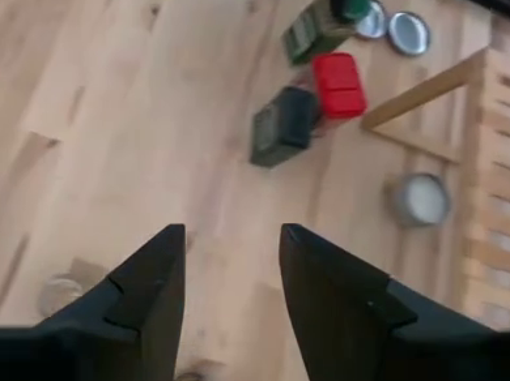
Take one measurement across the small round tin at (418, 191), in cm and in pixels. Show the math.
Actual size ≈ 5.9 cm
Endpoints: (418, 172), (418, 226)
Apparent size = 226 - 172 = 54 px
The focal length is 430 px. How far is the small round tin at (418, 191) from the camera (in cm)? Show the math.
Distance from the camera = focal length · actual size / apparent size = 430 · 5.9 / 54 = 47.0 cm
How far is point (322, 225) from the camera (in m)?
0.47
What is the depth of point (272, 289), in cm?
43.6
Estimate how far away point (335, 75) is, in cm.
41.2
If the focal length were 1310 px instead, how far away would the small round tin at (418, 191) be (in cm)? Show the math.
Distance from the camera = focal length · actual size / apparent size = 1310 · 5.9 / 54 = 143.1 cm
